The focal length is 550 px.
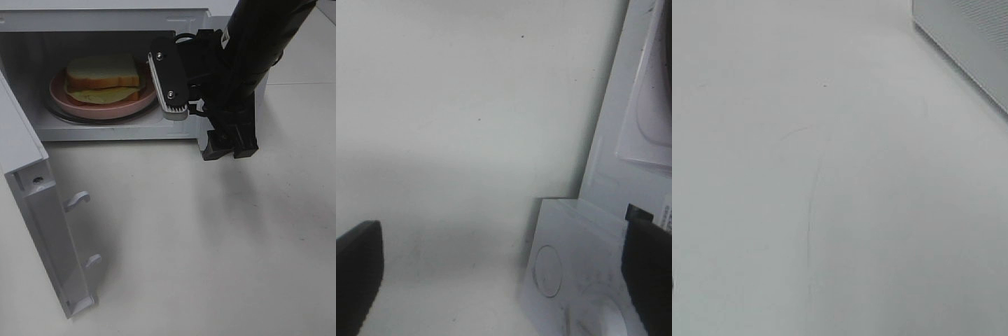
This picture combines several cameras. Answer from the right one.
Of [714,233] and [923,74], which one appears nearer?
[714,233]

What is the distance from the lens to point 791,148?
1.526ft

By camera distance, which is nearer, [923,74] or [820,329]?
[820,329]

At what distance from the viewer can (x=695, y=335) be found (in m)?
0.381

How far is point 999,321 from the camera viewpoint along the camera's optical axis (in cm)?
36.8

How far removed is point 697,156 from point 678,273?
0.102 meters

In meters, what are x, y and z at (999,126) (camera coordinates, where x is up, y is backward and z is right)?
(0.034, -0.462, 0.135)

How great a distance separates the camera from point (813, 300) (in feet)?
1.270

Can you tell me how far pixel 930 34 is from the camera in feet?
1.696

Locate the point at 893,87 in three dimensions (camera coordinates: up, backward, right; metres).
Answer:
(0.073, -0.497, 0.048)

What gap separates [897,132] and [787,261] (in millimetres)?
141

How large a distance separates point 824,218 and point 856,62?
169 mm

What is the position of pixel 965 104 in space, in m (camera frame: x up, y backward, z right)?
(0.056, -0.480, 0.110)

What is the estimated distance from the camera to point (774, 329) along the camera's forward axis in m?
0.378

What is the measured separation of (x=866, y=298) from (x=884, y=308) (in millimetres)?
14

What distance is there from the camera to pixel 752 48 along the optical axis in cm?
54.0

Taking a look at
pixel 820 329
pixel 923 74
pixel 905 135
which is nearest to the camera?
pixel 820 329

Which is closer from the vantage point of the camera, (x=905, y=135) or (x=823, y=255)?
(x=823, y=255)

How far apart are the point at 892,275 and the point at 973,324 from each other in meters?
0.062

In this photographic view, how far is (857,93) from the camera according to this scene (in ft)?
1.629

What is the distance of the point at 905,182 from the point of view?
43.7 cm

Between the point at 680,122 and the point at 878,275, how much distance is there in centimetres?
22.1

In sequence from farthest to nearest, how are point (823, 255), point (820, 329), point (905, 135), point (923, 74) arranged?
point (923, 74)
point (905, 135)
point (823, 255)
point (820, 329)
